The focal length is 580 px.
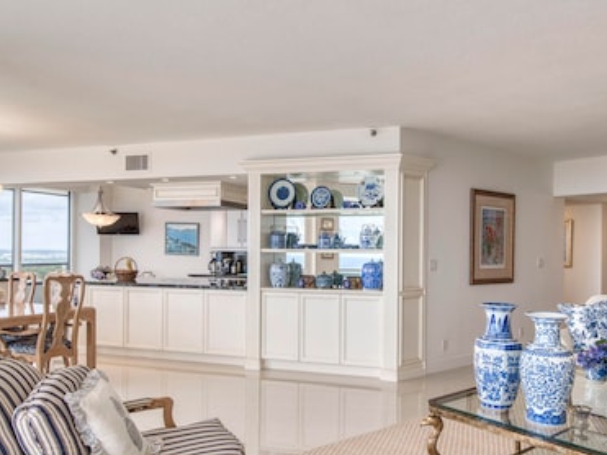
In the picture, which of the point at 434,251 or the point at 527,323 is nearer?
the point at 434,251

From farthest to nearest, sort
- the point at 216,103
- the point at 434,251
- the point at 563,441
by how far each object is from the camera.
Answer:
the point at 434,251 → the point at 216,103 → the point at 563,441

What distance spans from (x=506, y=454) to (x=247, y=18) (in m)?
2.96

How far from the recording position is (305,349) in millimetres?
6022

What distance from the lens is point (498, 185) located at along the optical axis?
6.73 metres

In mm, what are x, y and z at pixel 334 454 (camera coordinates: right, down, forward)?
(199, 1412, 3568)

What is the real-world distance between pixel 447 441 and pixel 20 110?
4.61 m

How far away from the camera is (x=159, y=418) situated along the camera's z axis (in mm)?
4497

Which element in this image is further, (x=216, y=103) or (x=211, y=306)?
(x=211, y=306)

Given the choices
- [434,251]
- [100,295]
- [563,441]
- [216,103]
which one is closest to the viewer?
[563,441]

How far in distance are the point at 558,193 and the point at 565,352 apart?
566 centimetres

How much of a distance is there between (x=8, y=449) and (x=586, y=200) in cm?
796

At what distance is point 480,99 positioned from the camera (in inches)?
178

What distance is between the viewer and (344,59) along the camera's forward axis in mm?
3725

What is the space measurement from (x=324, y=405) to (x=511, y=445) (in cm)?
166

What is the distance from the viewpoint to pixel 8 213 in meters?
9.15

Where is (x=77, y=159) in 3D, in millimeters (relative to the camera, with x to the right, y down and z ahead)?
(-2788, -840, 7624)

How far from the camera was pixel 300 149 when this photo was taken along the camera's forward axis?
20.3 ft

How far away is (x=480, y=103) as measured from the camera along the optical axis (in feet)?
15.3

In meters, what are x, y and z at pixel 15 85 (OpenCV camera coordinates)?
(-2.15, -1.06, 4.68)

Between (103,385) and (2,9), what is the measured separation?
207 centimetres

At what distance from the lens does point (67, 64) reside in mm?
4079

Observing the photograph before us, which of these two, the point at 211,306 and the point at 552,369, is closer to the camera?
the point at 552,369
